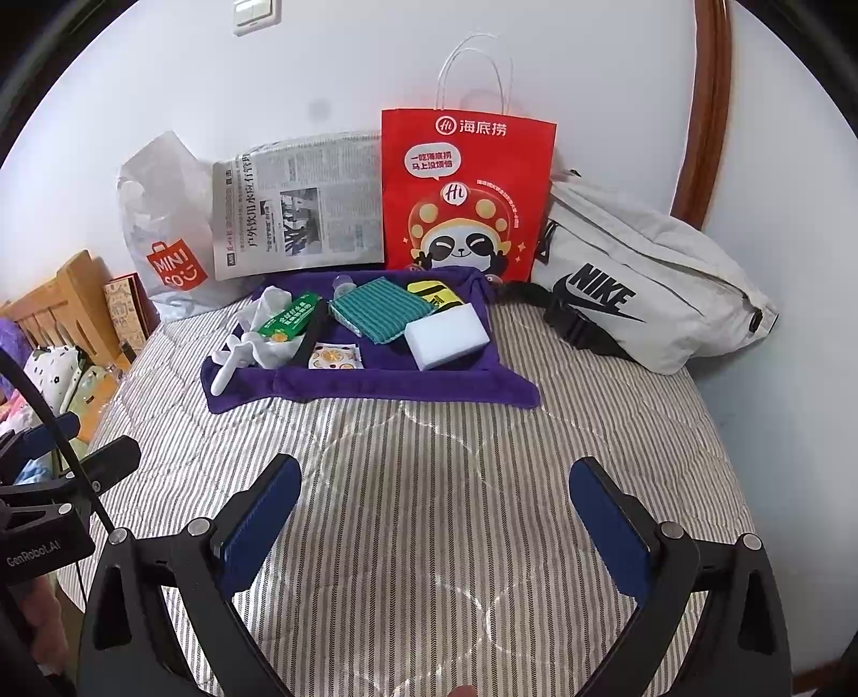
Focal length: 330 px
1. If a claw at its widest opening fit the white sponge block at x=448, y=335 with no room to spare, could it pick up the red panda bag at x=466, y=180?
no
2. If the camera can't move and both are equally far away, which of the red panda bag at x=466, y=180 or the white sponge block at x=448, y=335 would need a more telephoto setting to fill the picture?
the white sponge block
